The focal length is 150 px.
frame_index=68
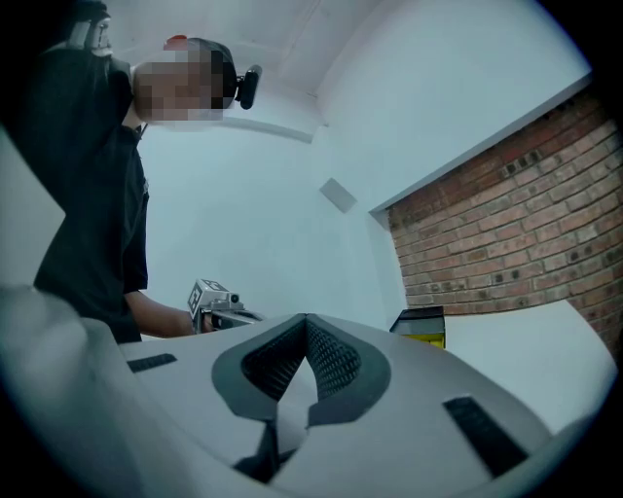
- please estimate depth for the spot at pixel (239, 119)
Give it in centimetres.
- about 80.7 cm
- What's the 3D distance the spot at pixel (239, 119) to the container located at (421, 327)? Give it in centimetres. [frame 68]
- about 159.5 cm
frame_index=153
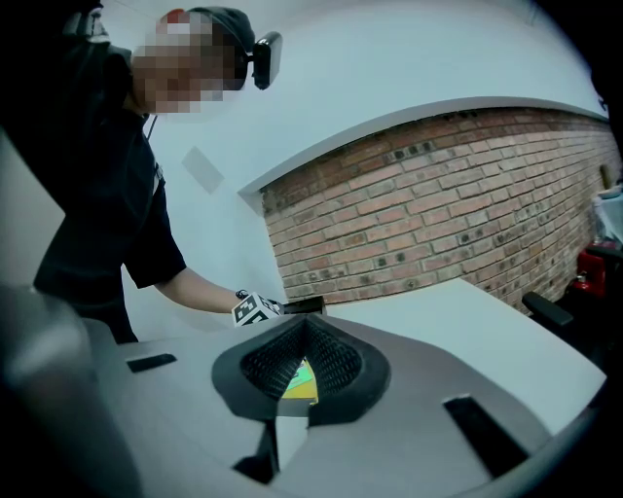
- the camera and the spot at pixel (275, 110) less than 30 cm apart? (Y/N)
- N
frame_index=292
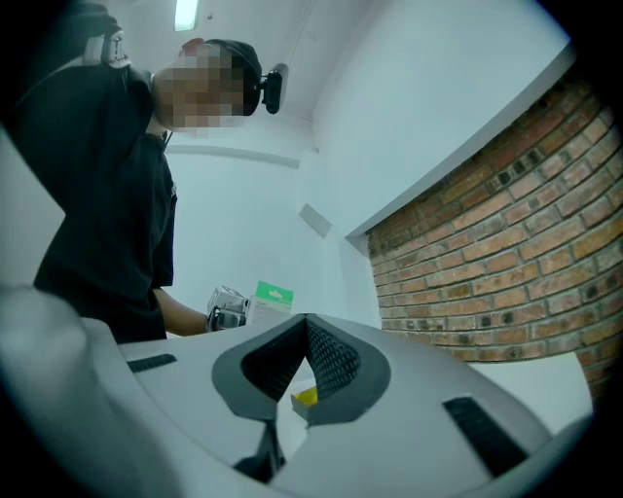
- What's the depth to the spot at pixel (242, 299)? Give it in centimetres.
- about 30.5 cm
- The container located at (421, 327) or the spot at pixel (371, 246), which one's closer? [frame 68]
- the container located at (421, 327)
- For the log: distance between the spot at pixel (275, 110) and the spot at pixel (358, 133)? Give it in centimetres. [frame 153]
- about 42.9 cm
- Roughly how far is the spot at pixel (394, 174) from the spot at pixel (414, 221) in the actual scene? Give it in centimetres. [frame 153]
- about 21.1 cm
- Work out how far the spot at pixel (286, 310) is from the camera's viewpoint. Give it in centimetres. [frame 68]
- about 64.5 cm
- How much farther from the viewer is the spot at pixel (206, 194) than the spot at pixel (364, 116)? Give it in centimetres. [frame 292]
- about 13.0 cm
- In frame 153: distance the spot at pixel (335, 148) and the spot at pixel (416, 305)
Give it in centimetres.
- about 73.8 cm
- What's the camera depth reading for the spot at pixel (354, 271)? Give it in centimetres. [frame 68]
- about 88.9 cm
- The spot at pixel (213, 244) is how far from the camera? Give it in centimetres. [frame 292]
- about 73.0 cm
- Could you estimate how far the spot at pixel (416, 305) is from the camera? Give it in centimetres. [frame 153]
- about 41.7 cm
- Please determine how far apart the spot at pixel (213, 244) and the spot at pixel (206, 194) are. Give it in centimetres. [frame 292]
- about 37.2 cm
